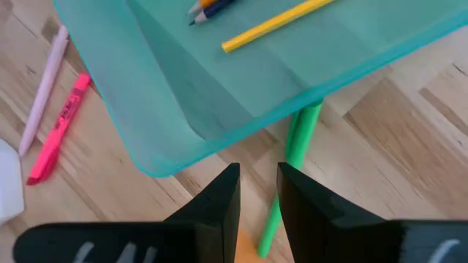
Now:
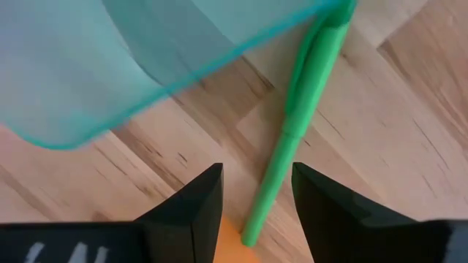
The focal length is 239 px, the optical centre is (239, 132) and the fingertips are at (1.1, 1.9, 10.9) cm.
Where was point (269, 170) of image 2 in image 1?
[276, 198]
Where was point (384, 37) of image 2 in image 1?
[346, 110]
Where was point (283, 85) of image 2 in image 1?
[284, 139]
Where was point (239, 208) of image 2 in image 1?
[256, 229]
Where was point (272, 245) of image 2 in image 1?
[280, 258]
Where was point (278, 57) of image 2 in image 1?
[280, 122]
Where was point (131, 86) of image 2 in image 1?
[186, 141]
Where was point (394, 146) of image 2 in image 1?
[362, 182]
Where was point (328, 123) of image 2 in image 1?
[315, 165]
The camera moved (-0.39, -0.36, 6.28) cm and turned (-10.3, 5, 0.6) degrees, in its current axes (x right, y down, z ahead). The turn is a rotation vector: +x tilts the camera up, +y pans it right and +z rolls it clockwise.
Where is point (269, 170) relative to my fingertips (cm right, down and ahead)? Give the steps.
Match in image 1: (276, 198)
Lens distortion: small
With the camera's turn undone = (276, 198) rotated by (10.3, -5, -0.6) degrees = (254, 153)
Shift in y = 153 - 170 = -17 px
Pixels from centre = 153 - 132 = 21 px
Depth = (focal length * move down - pixels from centre * move ahead) / shift = (239 * (-0.36) - 21 * 6.28) / (-17) = (-86.04 - 131.88) / (-17) = -217.92 / (-17) = 12.8 cm
Right of the camera = (x - centre x) * depth / focal length = (269 - 239) * 12.8 / 239 = 1.6 cm
Down from the camera = (y - centre y) * depth / focal length = (170 - 132) * 12.8 / 239 = 2.0 cm
Offset = (right, down, depth) - fingertips = (1.6, 2.0, 12.8) - (1.1, 1.9, 10.9) = (0.5, 0.1, 1.9) cm
Between the fingers? no
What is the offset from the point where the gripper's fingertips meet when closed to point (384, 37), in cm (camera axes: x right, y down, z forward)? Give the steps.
Match in image 1: (346, 110)
Lens distortion: small
With the camera's turn undone = (346, 110) rotated by (10.3, -5, -0.6) degrees = (324, 66)
Shift in x = 324 - 384 = -60 px
Pixels from centre = 324 - 239 = 85 px
Depth = (focal length * move right - pixels from centre * move ahead) / shift = (239 * (-0.39) - 85 * 6.28) / (-60) = (-93.21 - 533.8) / (-60) = -627.01 / (-60) = 10.5 cm
Right of the camera = (x - centre x) * depth / focal length = (384 - 239) * 10.5 / 239 = 6.4 cm
Down from the camera = (y - centre y) * depth / focal length = (37 - 132) * 10.5 / 239 = -4.2 cm
Offset = (right, down, depth) - fingertips = (6.4, -4.2, 10.5) - (1.1, 1.9, 10.9) = (5.3, -6.1, -0.4) cm
Between the fingers? no
